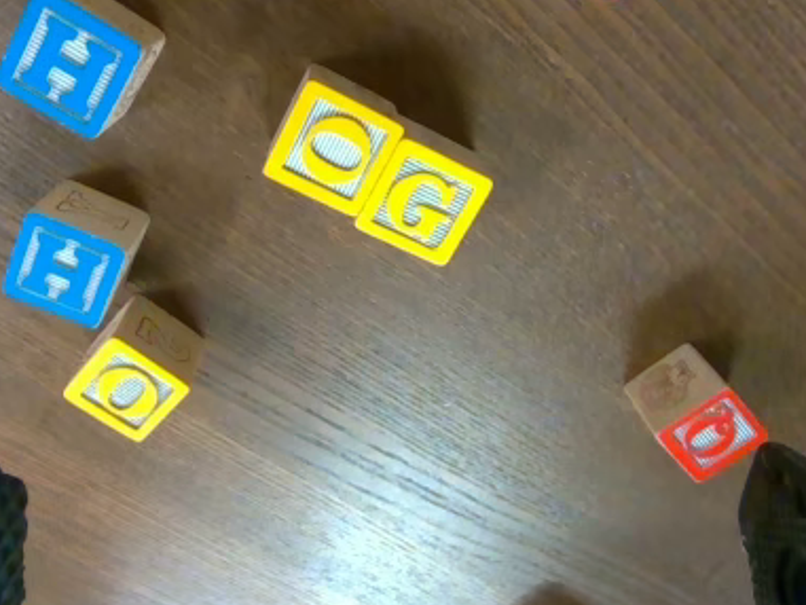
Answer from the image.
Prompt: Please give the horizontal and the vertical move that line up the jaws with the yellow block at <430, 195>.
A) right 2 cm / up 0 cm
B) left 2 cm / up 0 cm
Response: A

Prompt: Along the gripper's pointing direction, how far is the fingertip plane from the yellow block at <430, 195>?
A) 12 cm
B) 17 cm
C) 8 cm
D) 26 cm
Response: A

